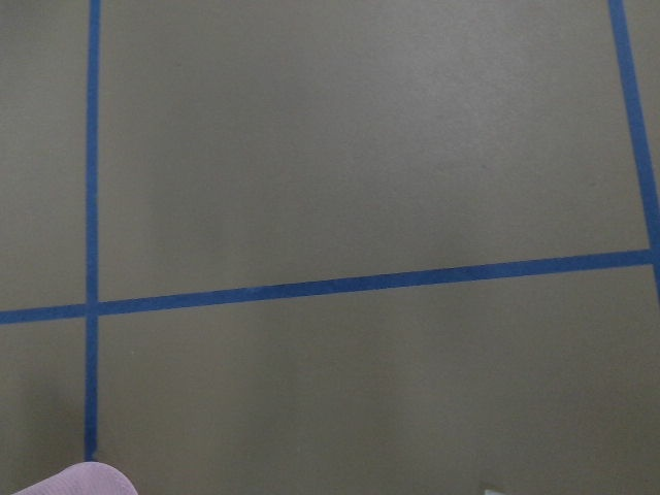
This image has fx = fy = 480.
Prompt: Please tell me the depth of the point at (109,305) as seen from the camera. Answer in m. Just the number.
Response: 0.366

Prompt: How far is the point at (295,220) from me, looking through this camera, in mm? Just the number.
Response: 353

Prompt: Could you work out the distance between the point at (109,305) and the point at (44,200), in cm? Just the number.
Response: 10.9

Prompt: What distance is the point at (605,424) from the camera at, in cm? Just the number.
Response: 29.8

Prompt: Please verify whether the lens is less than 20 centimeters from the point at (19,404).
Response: no

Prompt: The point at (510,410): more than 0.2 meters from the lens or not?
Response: yes

